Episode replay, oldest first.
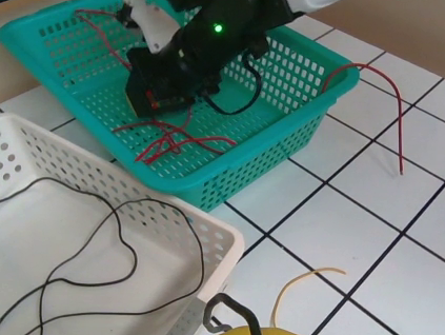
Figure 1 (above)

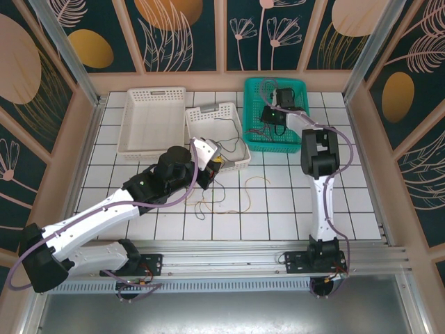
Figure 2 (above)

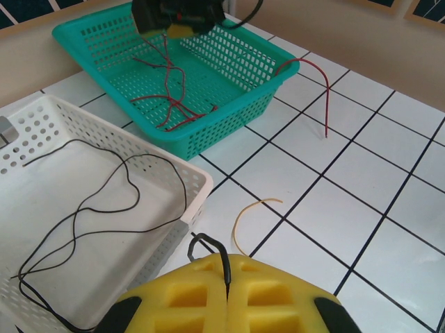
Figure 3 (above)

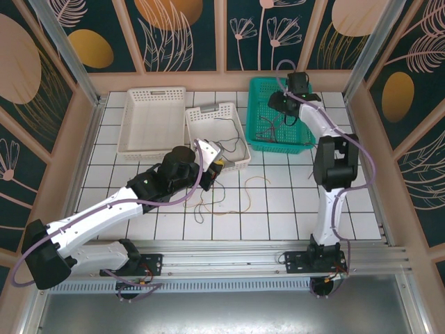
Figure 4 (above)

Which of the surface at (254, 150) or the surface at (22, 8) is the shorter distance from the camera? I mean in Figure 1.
The surface at (254, 150)
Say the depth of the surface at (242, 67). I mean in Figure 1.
Roughly 58 cm
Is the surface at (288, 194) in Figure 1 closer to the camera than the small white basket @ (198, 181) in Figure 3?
No
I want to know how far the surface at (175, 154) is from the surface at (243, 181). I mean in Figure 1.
Roughly 10 cm
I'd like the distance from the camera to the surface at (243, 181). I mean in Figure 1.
Roughly 44 cm
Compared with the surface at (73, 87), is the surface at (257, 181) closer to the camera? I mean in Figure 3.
Yes
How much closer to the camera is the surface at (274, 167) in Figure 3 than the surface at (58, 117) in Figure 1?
13 cm
